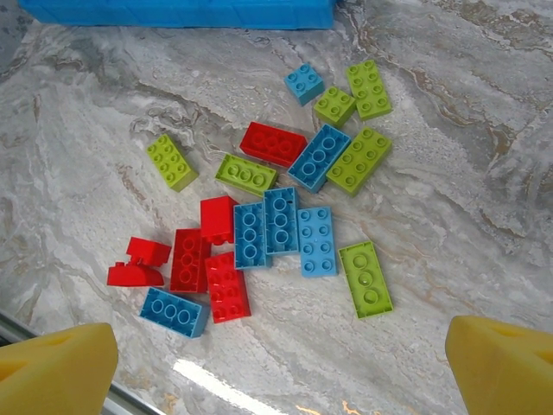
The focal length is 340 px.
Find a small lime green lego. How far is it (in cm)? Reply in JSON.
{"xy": [365, 82], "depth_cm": 35.3}
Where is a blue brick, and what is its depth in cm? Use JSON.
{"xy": [315, 160], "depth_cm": 33.7}
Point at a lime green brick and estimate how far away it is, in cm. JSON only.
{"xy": [164, 153], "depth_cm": 38.8}
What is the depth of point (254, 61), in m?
0.412
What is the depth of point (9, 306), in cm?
41.2
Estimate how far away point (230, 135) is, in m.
0.392
